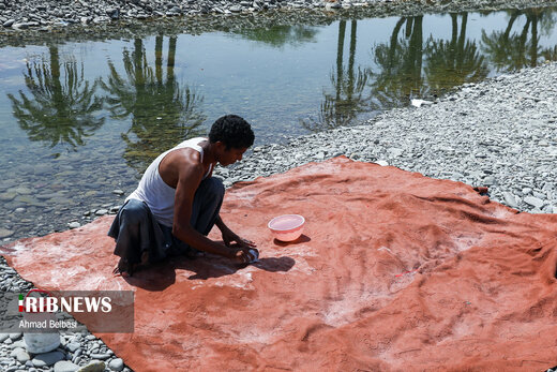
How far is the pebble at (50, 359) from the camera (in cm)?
321.3
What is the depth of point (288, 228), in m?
4.82
